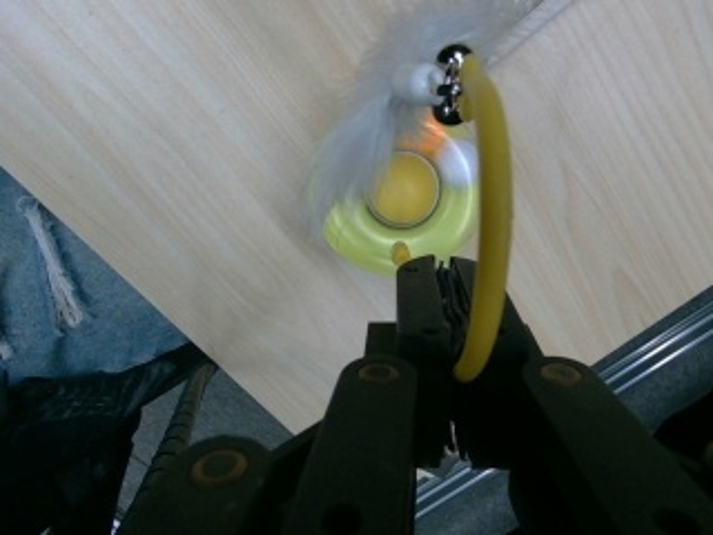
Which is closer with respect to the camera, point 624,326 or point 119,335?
point 624,326

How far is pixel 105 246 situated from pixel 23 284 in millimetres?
77

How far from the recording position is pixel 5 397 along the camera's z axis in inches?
13.80

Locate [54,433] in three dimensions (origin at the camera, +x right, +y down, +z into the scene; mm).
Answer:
(-208, 115, 354)

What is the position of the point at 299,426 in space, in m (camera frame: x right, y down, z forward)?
(-0.040, 0.115, 0.355)

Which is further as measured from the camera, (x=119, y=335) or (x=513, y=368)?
(x=119, y=335)

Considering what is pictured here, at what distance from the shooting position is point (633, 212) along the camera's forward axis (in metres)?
0.302

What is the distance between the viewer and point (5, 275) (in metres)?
0.331

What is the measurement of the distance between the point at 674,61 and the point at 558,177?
0.093 m

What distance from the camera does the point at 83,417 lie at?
0.362 meters

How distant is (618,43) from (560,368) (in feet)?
0.888

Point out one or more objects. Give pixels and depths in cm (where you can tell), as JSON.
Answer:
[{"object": "round yellow toy", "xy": [397, 224]}, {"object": "fluffy white feather", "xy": [375, 134]}, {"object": "thin yellow wand", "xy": [491, 212]}, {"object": "small shiny clip", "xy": [446, 83]}, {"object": "wooden table", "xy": [154, 134], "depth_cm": 28.0}]

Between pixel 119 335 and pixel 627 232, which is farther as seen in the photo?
pixel 119 335

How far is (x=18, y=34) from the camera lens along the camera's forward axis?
0.857 ft

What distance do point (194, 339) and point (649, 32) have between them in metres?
0.335

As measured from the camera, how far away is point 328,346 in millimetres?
331

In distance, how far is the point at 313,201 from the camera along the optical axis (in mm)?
295

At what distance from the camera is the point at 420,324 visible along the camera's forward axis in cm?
8.6
